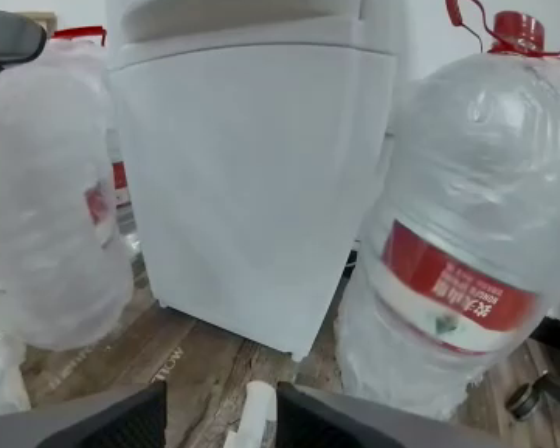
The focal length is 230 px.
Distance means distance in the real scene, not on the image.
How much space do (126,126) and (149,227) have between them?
0.14 m

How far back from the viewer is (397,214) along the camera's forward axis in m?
0.26

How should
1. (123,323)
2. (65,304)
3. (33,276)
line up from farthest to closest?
(123,323), (65,304), (33,276)

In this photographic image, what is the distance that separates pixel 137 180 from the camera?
0.881ft

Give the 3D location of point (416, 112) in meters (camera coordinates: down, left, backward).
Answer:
(-0.119, -0.145, -0.238)

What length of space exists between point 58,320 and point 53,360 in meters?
0.09

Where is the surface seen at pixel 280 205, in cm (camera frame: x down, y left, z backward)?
(-1.8, 0.0, -23.2)

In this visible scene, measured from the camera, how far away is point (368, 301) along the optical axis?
0.975ft

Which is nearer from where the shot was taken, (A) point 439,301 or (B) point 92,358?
(A) point 439,301

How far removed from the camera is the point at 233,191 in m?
0.24

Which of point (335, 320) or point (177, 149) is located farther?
point (335, 320)

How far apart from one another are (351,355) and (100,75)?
0.52 m

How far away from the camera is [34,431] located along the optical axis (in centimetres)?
2.5

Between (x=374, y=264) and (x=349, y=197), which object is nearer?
(x=349, y=197)

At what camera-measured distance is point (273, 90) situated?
19.0 centimetres

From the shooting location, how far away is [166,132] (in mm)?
229

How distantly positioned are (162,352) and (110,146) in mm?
373

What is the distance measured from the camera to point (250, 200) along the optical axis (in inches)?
9.37

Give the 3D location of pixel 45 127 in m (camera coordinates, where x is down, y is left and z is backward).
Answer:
(-0.131, 0.261, -0.189)

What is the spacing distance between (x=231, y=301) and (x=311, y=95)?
0.26 metres

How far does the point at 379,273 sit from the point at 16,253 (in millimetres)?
449

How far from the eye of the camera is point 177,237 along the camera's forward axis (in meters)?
0.29

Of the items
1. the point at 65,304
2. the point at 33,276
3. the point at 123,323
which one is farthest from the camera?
the point at 123,323
